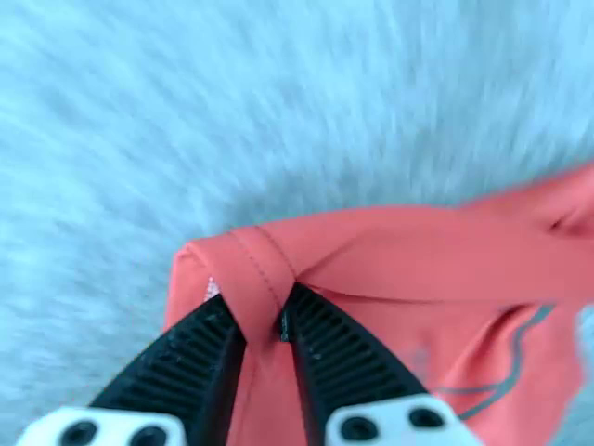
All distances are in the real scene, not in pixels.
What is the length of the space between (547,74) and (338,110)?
0.317ft

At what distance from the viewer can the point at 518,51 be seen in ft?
0.575

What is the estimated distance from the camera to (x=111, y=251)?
0.153m

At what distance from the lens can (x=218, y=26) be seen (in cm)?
14.5

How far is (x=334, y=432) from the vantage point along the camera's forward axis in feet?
0.240

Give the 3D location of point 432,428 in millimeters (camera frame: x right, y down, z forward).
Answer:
(26, 37, 75)

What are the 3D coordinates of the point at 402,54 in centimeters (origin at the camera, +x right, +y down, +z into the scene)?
(4.4, -6.3, 16.2)

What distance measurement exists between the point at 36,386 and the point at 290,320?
11.2cm

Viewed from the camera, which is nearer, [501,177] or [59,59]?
[59,59]

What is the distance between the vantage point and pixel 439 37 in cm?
16.5

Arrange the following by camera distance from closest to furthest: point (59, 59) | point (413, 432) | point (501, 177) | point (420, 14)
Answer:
point (413, 432), point (59, 59), point (420, 14), point (501, 177)

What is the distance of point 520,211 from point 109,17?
0.571 ft

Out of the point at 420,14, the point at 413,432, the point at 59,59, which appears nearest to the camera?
the point at 413,432

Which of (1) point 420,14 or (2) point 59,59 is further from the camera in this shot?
(1) point 420,14

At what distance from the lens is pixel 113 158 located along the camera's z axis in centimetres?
14.5

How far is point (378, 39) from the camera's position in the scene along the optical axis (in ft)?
0.520

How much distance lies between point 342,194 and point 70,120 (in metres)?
0.101

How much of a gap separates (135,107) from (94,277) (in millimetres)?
63

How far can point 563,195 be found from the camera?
0.592 feet

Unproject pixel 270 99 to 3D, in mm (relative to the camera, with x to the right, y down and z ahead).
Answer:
(-6, -43, 153)

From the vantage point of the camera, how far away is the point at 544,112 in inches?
7.32

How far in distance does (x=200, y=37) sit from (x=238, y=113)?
0.028 meters

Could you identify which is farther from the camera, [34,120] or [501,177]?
[501,177]
